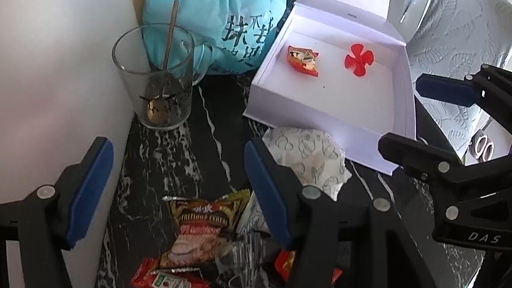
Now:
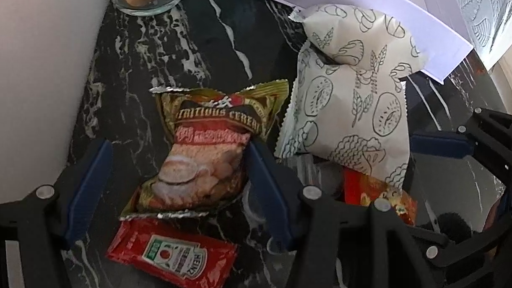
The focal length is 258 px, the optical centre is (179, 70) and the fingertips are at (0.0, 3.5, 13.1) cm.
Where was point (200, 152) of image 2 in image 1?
[193, 238]
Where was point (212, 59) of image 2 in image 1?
[205, 167]
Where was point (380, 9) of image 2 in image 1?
[332, 129]
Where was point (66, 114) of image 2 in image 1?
[107, 198]
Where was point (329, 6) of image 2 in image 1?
[284, 139]
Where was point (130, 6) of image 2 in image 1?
[150, 122]
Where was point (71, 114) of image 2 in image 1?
[109, 197]
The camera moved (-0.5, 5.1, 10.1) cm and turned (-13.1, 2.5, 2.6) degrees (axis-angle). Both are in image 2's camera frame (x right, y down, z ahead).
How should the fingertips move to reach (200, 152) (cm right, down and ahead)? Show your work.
Match in image 1: (193, 238)
Lens distortion: too large to triangulate
Depth ≈ 10.9 cm
Right of the camera = (x - centre x) · depth / focal length = (200 - 179) · 10.9 / 258 = 0.9 cm
Down from the camera = (y - centre y) · depth / focal length = (152 - 70) · 10.9 / 258 = 3.5 cm
From the fingertips = (right, down, depth) - fingertips = (0.9, 3.5, 10.9) - (0.0, 3.5, 13.1) = (0.9, 0.0, -2.2) cm
Would the fingertips close on that exact spot? yes
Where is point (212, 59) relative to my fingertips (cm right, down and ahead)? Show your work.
Match in image 1: (205, 167)
Lens distortion: too large to triangulate
Depth ≈ 19.5 cm
Right of the camera = (x - centre x) · depth / focal length = (212 - 179) · 19.5 / 258 = 2.5 cm
Down from the camera = (y - centre y) · depth / focal length = (59 - 70) · 19.5 / 258 = -0.8 cm
From the fingertips = (right, down, depth) - fingertips = (2.5, -0.8, 19.5) - (0.0, 3.5, 13.1) = (2.5, -4.3, 6.4) cm
Would the fingertips close on that exact spot? no
